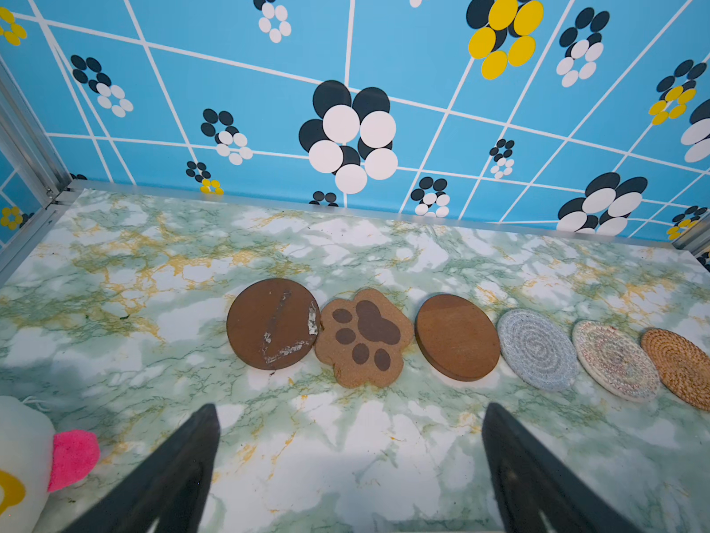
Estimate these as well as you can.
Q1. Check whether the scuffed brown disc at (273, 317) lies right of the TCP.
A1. No

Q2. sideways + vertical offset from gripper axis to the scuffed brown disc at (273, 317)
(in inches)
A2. Left 3 in; down 6 in.

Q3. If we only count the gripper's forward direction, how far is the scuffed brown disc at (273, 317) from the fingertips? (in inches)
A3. 9 in.

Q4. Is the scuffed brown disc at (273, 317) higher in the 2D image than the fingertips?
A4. Yes.

